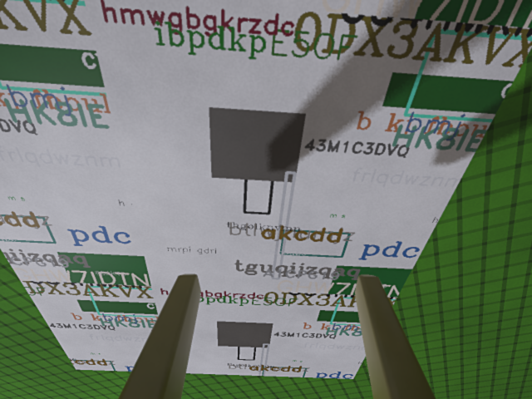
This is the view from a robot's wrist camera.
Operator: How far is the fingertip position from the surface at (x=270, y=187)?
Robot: Approximately 1.6 inches
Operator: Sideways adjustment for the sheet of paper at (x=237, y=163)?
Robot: 0.7 inches left
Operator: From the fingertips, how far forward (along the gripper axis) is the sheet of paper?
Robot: Approximately 1.5 inches
